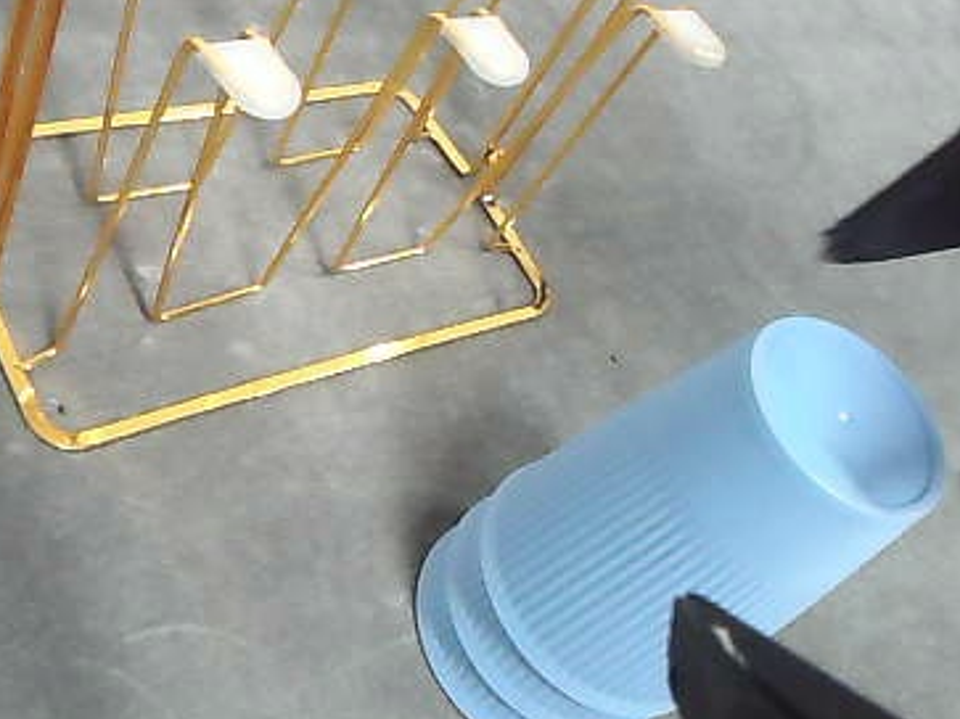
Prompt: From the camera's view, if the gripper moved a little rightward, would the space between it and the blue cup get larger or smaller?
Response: smaller

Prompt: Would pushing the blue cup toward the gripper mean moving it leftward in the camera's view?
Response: yes

